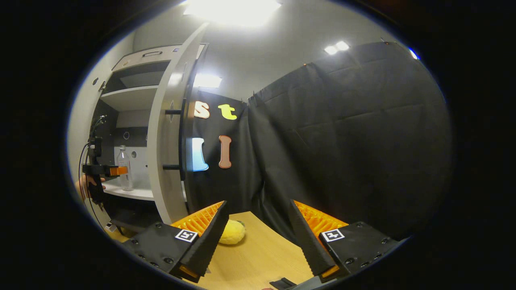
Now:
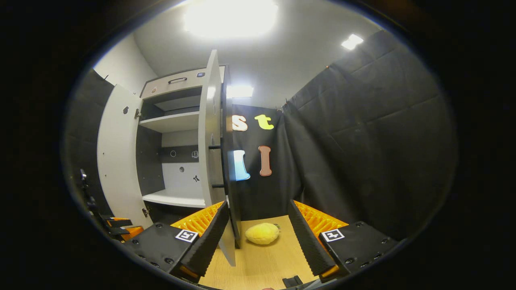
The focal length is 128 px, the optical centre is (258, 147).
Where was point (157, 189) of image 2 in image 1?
[109, 178]
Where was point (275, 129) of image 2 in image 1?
[238, 121]
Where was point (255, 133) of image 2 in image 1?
[217, 122]
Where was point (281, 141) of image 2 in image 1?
[243, 133]
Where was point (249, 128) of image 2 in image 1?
[211, 116]
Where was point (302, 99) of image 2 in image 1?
[270, 93]
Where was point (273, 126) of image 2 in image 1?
[236, 117]
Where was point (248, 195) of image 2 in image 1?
[205, 188]
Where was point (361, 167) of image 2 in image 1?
[327, 163]
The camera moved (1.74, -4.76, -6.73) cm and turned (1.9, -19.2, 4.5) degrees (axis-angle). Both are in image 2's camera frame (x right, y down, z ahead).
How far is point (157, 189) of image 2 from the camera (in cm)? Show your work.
Match in image 1: (109, 178)
Lens distortion: too large to triangulate
Depth by eye: about 56.4 cm
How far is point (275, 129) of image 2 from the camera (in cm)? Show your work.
Match in image 1: (238, 121)
Lens distortion: small
With the camera's turn undone = (238, 121) rotated by (-1.9, 19.2, -4.5) degrees = (279, 125)
Parallax in x = 279 - 275 = 4 px, too small to triangulate
Depth by eye: about 141.9 cm
